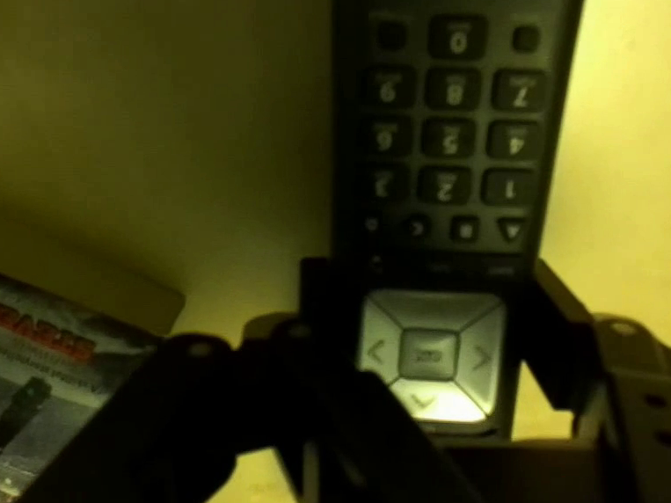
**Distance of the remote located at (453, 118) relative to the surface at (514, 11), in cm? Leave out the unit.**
2.2

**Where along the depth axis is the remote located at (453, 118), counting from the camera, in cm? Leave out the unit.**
12.7

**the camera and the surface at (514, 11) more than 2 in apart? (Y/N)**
Y

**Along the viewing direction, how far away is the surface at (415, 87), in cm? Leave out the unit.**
12.5

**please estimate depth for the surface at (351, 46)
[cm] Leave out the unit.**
12.3

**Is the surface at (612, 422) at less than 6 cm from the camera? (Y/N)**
N

